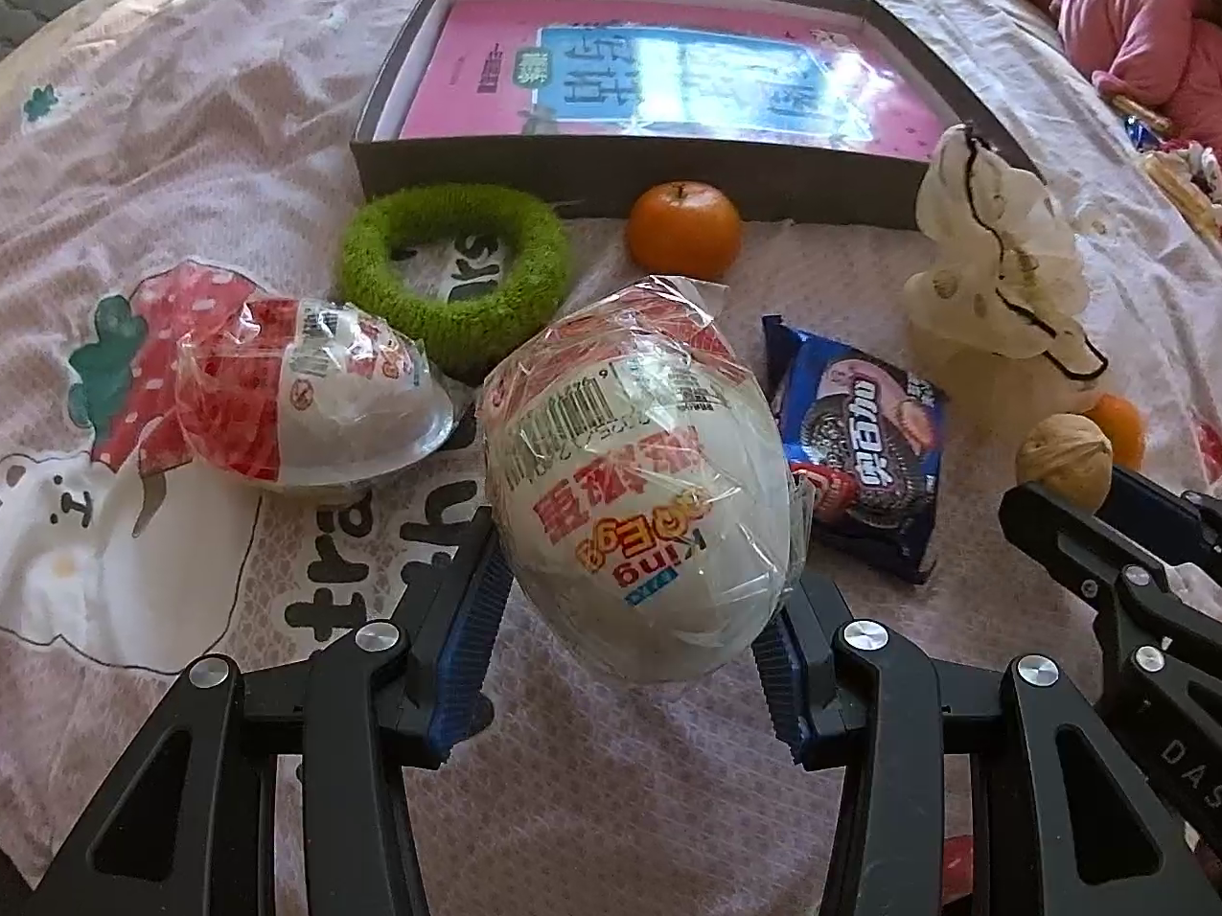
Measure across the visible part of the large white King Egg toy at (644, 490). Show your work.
Physical span ≈ 4.7 cm
Edge pixels: (507, 557), (777, 427)
Span in the image = √((777 - 507)² + (557 - 427)²) = 300 px
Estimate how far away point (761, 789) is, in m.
0.116
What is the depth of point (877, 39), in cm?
34.4
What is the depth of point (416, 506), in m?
0.150
